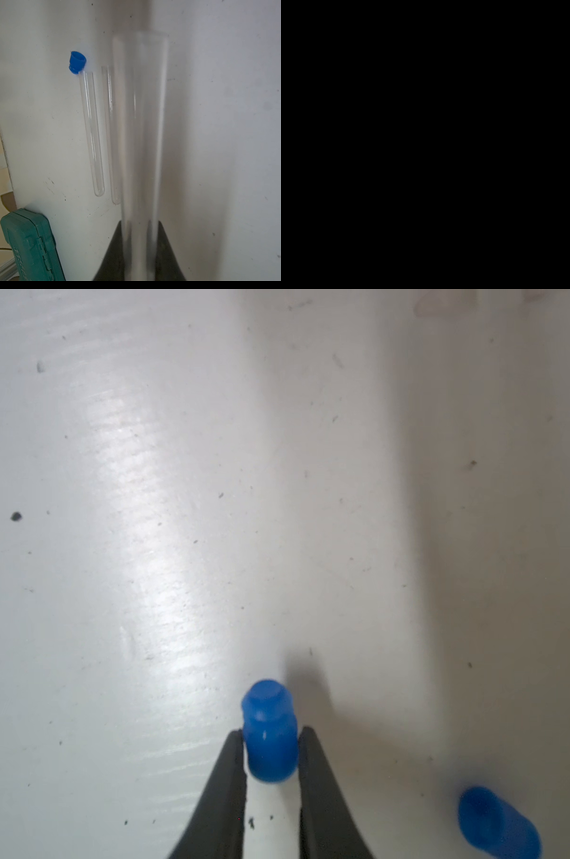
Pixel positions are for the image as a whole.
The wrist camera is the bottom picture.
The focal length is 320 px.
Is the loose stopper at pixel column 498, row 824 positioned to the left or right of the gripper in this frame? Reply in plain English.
Right, no doubt.
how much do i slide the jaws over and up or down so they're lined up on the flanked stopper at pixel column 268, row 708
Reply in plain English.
Shift it 0.1 cm to the right and 1.7 cm up.
